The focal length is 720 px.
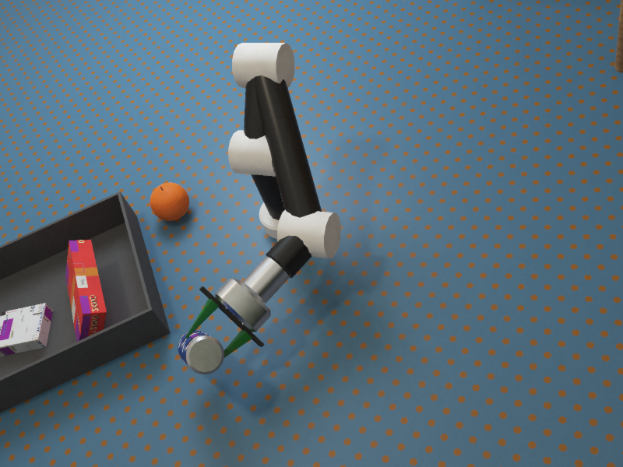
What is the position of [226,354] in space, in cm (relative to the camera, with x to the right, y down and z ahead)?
(-12.6, 17.9, 106.6)

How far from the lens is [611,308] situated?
104.7cm

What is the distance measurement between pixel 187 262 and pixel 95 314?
0.200 metres

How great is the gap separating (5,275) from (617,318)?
1090mm

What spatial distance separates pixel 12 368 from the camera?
1254 mm

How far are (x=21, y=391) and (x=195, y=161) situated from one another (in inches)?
21.68

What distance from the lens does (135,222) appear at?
1.362 meters

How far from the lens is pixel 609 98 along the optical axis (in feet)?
4.253

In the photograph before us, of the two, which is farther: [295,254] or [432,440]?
[295,254]

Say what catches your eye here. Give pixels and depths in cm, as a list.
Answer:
- box (84, 289): 120.1 cm

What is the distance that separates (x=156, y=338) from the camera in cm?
121.6

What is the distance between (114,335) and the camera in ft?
3.852

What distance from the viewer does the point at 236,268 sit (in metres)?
1.271

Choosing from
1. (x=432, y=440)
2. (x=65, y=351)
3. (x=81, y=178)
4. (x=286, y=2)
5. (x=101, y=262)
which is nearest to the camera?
(x=432, y=440)

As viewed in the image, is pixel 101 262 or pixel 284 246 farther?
pixel 101 262

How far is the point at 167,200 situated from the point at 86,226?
0.178 meters

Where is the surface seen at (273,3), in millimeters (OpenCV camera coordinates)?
(-92, -559, 1755)

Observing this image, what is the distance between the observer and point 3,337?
126.5 centimetres
